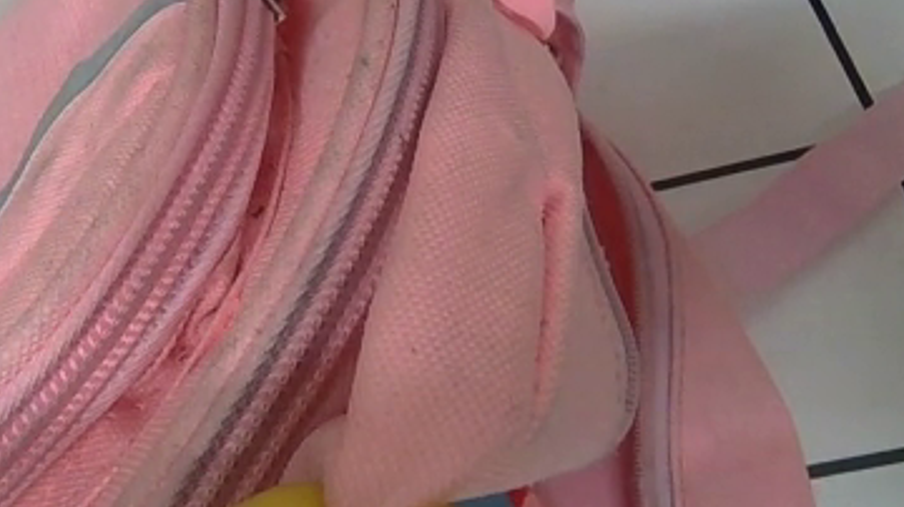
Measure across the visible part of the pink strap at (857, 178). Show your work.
Real size ≈ 2.6 cm
Endpoints: (828, 139), (877, 204)
Size in the image = sqrt((877 - 828)^2 + (204 - 139)^2) = 81 px
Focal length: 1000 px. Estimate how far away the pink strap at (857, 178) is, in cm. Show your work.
Depth = focal length * real size / size in the image = 1000 * 2.6 / 81 = 32.1 cm
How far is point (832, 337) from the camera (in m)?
0.298
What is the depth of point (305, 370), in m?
0.115
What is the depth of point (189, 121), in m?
0.130
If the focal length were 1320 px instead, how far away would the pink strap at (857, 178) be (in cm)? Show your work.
Depth = focal length * real size / size in the image = 1320 * 2.6 / 81 = 42.4 cm
